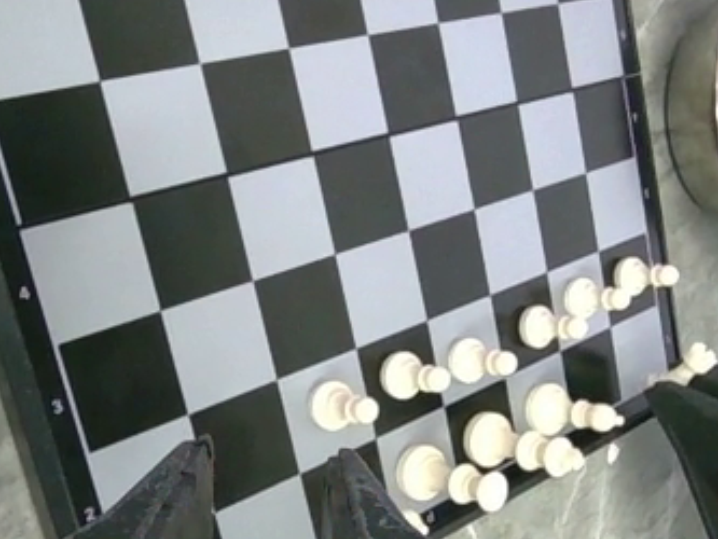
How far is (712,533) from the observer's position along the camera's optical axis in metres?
0.361

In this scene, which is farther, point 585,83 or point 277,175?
point 585,83

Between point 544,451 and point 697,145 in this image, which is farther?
point 697,145

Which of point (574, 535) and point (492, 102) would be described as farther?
point (574, 535)

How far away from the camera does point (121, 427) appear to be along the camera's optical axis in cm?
25.5

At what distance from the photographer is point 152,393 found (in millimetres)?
261

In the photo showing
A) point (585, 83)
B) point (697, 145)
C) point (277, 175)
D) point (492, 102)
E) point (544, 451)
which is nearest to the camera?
point (277, 175)

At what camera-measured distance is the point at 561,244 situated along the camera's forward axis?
1.202ft

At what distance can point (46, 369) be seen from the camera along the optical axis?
0.243 metres

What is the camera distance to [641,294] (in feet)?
1.302

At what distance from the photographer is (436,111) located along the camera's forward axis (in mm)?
327

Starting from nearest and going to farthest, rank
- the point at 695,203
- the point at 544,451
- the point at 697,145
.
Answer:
the point at 544,451, the point at 697,145, the point at 695,203

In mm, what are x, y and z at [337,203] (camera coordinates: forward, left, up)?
(301, 7, 20)

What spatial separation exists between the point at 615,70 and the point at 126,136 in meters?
0.215

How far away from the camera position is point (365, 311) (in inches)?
12.08

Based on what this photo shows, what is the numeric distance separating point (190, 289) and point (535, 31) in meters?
0.172

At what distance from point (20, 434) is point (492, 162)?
0.189 m

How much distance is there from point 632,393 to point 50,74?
0.266 meters

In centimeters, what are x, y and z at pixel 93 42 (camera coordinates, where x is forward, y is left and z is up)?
(25.2, 7.2, 6.1)

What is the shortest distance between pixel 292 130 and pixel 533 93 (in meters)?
0.110

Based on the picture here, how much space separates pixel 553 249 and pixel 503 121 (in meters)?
0.053

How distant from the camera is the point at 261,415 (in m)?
0.282

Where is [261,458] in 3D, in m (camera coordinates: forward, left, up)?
(0.282, 0.030, -0.058)
